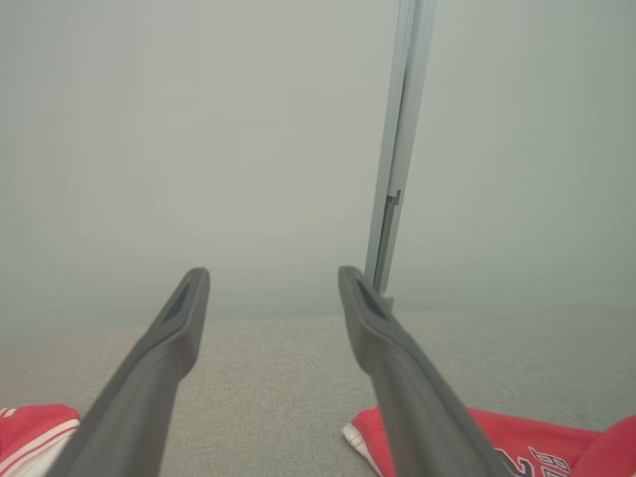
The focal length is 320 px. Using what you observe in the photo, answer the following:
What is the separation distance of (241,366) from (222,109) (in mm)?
468

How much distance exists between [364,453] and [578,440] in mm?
177

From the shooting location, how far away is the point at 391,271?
83.3 cm

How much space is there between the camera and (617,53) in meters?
0.782

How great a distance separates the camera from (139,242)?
625mm

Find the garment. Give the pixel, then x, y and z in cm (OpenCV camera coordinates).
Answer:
(519, 443), at (16.4, 16.8, 27.0)

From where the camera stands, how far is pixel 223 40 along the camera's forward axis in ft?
1.860

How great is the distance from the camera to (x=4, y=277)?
56.3cm

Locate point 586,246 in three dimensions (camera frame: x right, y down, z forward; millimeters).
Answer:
(730, 24, 947)

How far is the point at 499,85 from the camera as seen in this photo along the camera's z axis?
0.741 metres

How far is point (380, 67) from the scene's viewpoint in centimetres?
66.1

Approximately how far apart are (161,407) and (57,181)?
671 mm

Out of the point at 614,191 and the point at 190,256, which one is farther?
the point at 614,191

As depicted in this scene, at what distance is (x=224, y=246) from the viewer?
2.232ft

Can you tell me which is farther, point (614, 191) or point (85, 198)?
point (614, 191)

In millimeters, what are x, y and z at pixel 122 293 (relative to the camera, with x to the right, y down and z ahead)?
(-415, 118, 644)

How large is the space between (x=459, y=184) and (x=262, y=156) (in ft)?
1.515
